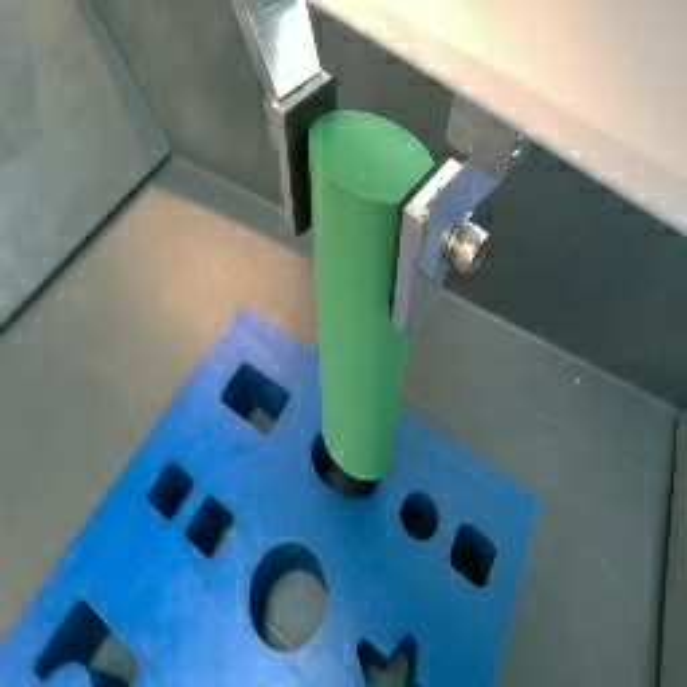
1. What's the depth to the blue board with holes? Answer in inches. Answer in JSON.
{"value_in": 10}
